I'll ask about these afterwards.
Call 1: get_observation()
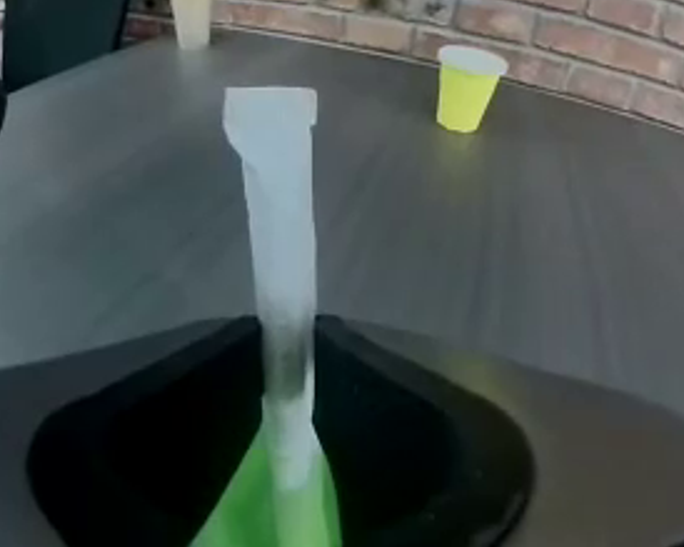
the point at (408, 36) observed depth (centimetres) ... 48.5
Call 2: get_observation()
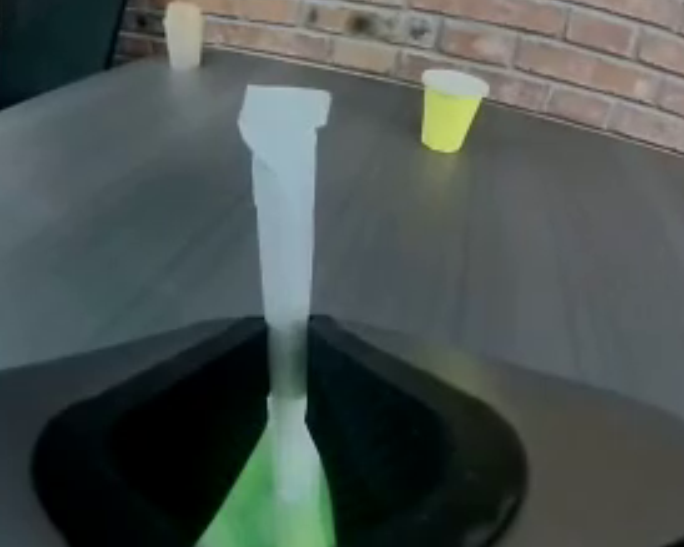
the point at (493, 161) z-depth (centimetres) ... 40.0
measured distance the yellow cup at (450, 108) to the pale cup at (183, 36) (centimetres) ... 41.4
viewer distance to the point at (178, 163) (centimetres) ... 32.3
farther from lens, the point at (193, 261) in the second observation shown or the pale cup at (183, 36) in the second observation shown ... pale cup at (183, 36) in the second observation shown
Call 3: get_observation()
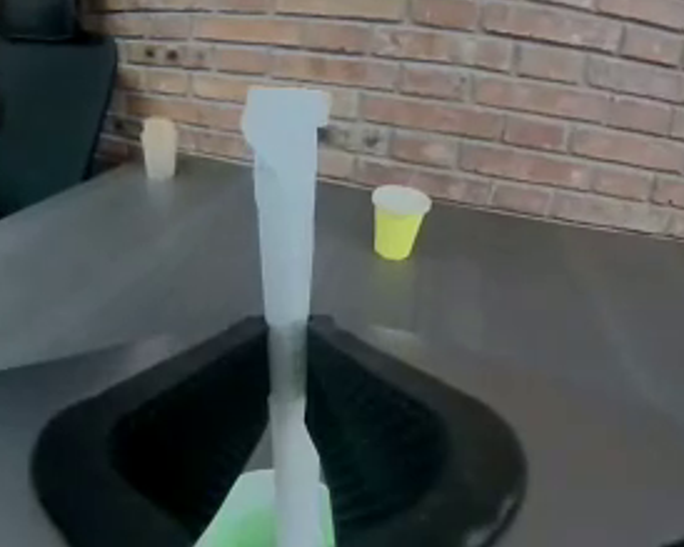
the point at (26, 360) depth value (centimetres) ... 27.9
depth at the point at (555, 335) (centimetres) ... 39.9
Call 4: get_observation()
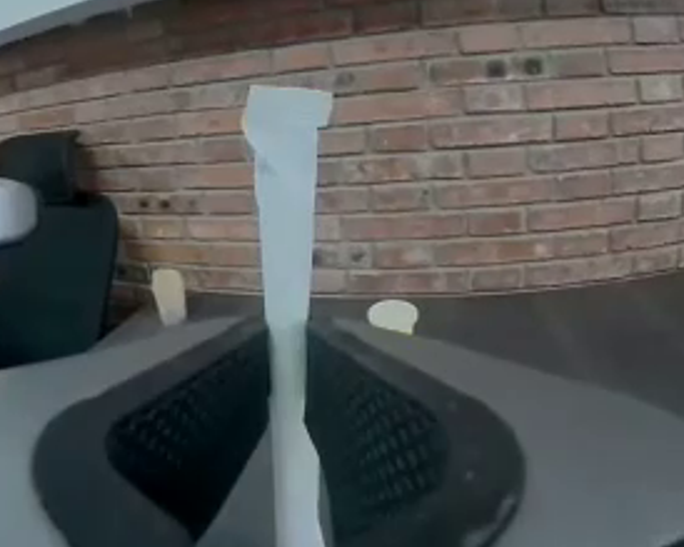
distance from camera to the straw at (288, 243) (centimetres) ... 10.5
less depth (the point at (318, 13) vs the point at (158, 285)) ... point at (318, 13)
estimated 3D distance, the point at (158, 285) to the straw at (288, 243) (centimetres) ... 66.8
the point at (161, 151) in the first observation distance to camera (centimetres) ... 30.0
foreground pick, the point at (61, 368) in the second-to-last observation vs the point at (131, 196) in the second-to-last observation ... point at (61, 368) in the second-to-last observation
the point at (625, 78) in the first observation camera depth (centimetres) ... 43.0
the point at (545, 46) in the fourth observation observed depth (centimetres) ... 55.3
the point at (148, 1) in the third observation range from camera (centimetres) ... 53.8
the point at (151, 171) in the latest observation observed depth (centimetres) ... 73.7
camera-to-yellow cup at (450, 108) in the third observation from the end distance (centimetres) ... 35.6
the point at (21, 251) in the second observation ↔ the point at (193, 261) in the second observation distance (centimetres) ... 13.1
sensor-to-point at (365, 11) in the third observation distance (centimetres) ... 49.1
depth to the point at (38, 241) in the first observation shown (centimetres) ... 21.9
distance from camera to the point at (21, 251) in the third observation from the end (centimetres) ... 22.3
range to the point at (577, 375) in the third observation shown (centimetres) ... 35.6
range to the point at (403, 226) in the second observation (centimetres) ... 30.6
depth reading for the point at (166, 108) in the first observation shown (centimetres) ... 34.9
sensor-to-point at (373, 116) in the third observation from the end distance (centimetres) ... 44.4
